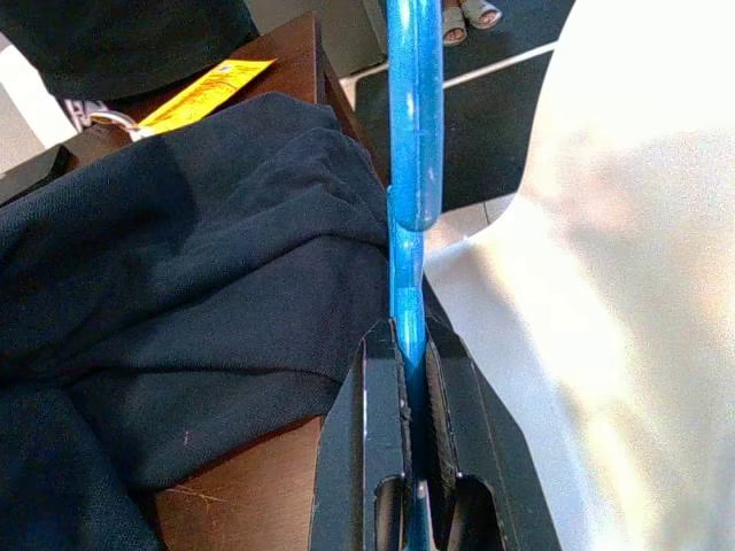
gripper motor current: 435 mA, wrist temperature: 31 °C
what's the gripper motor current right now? the gripper motor current is 435 mA.
Which object, the surface at (111, 106) or the surface at (458, 526), has more distance to the camera? The surface at (111, 106)
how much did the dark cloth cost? can't tell from the photo
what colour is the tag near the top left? yellow-orange
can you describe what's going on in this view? a dark gripper points up the middle of the view, with a shiny blue rod-like object between its jaws. a dark cloth is draped over a brown wooden surface on the left, and a big pale, glossy surface fills the right. someone's feet in sandals are just visible at the top.
